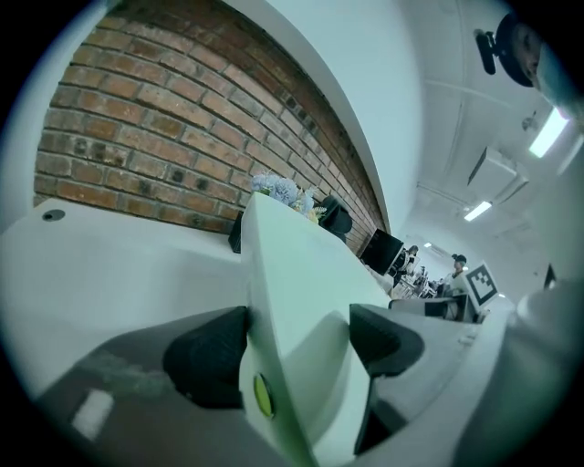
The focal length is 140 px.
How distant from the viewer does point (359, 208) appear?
3.768 ft

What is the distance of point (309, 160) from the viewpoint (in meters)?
0.574

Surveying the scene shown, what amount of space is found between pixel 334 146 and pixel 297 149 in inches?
9.63

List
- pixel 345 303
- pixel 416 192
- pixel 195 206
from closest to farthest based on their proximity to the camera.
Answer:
pixel 345 303 → pixel 195 206 → pixel 416 192

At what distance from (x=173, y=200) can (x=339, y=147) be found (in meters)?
0.772

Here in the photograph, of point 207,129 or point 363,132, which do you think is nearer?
point 207,129

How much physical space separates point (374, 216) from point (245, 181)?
62.55 inches

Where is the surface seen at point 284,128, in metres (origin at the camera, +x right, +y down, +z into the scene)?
(-0.039, -0.396, 0.429)

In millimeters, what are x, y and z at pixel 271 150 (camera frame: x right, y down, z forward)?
(-85, -308, 450)

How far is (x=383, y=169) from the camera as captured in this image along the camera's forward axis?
0.793m

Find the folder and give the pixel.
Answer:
[292,264]

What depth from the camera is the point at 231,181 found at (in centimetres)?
41.7

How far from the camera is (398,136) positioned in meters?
0.730

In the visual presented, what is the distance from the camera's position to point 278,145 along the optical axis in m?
0.455

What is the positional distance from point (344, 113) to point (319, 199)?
435 millimetres

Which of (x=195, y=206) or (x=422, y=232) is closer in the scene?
(x=195, y=206)

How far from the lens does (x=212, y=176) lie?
369mm

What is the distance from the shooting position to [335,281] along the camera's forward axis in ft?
0.407
